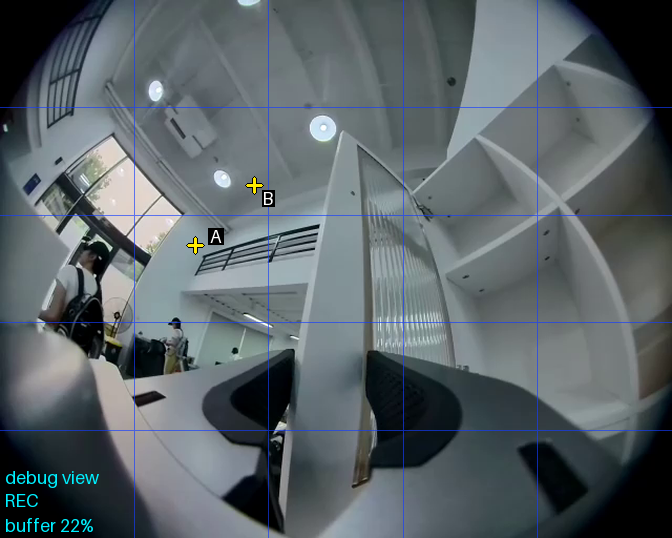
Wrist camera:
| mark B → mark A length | 2.5 m |
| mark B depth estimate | 4.1 m |
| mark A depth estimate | 3.9 m |
